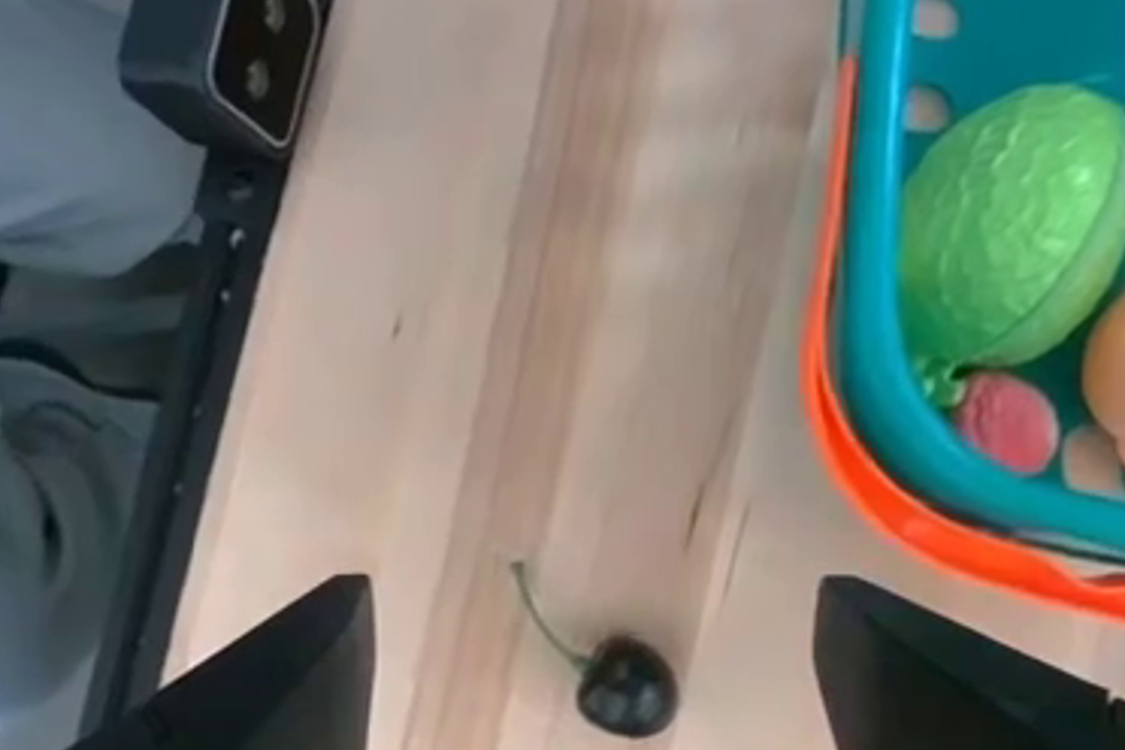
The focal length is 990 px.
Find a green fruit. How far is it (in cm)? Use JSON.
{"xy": [1020, 195], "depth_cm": 20.7}
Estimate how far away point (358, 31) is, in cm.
28.2
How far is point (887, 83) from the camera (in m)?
0.161
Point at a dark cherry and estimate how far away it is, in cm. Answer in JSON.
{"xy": [630, 691], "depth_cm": 24.0}
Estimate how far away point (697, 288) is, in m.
0.264
